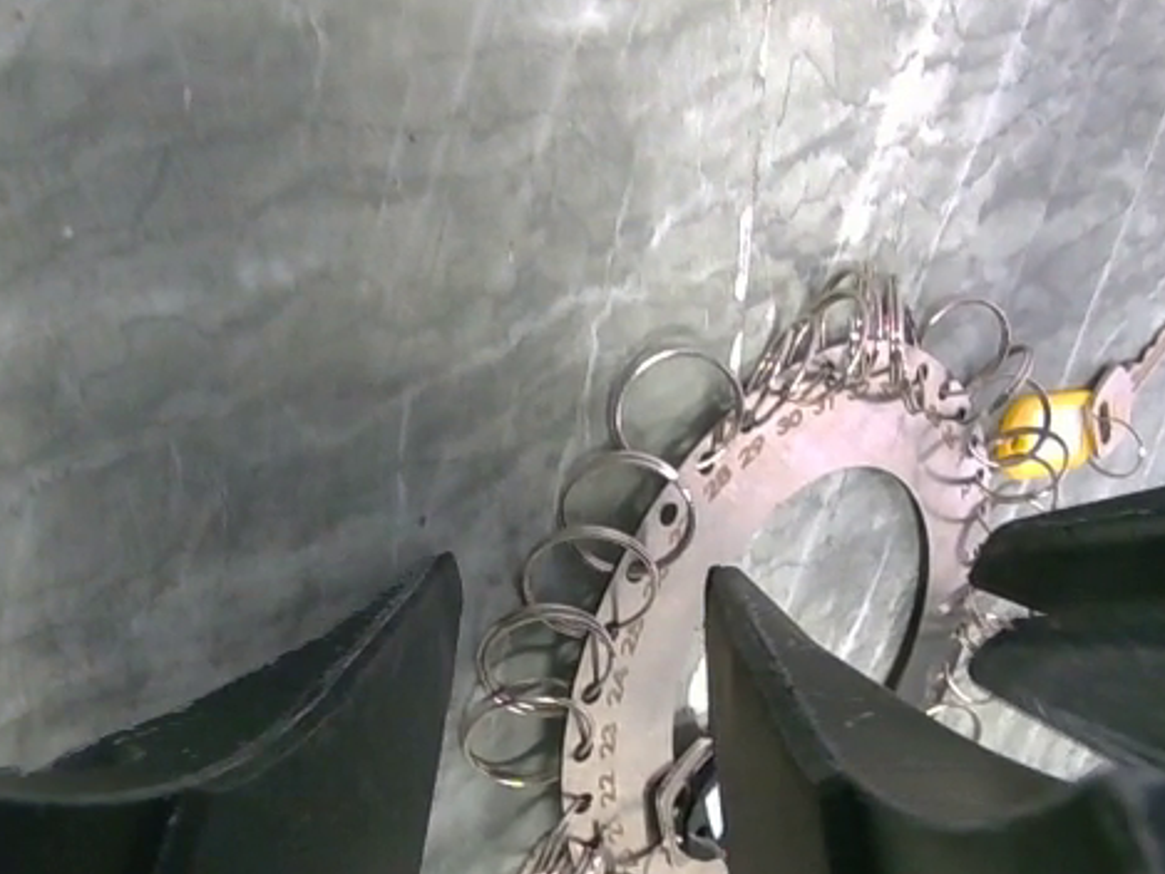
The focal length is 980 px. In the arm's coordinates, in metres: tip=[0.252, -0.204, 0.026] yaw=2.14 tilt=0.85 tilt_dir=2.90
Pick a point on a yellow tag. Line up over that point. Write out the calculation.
Yellow tag: pixel (1027, 453)
Spot straight below the gripper: (519, 546)
Gap right in the image ≈ 0.155 m
Gap up in the image ≈ -0.014 m (measured in the arm's xy plane; from this camera angle, the point appears above the landing spot)
Image right, in the arm's axes = (cos(yaw), sin(yaw)) = (cos(2.14), sin(2.14)) = (-0.539, 0.842)
Image up, in the arm's axes = (-sin(yaw), cos(yaw)) = (-0.842, -0.539)
Move = gap right * image right + gap up * image up = 0.155 * (-0.539, 0.842) + (-0.014) * (-0.842, -0.539) = (-0.072, 0.138) m
Target = tip + move = (0.252, -0.204) + (-0.072, 0.138) = (0.180, -0.066) m
Length of the move = sqrt((-0.072)^2 + 0.138^2) = 0.156 m
Lined up already (within 0.02 m)? 0.156 >= 0.02, so no
